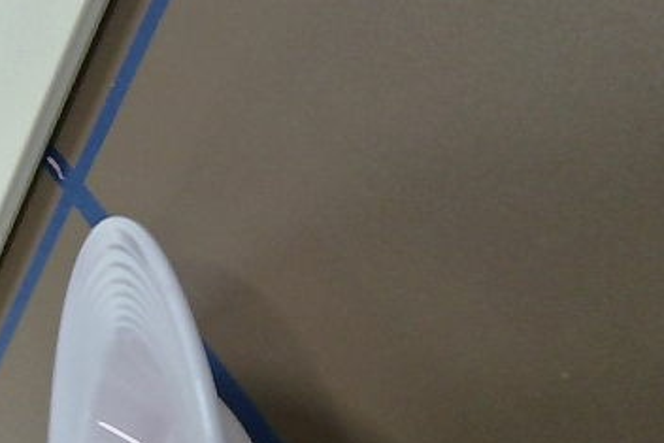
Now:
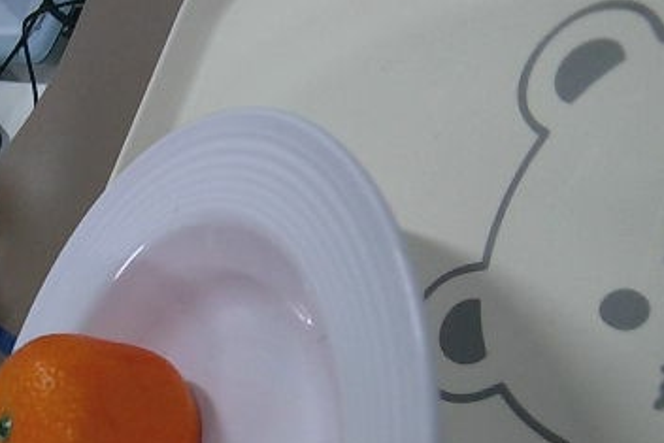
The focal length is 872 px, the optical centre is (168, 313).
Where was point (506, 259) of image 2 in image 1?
out of view
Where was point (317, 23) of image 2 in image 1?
out of view
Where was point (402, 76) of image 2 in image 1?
out of view
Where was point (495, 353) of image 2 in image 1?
out of view
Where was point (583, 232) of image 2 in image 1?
out of view
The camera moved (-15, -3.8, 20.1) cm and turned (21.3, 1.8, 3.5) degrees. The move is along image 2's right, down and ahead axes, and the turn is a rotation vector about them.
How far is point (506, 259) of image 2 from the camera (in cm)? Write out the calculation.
Same point in image 1: out of view, so can't triangulate
Depth by eye ≈ 21.5 cm
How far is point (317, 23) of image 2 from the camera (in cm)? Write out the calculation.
Same point in image 1: out of view, so can't triangulate
Depth by eye ≈ 29.2 cm
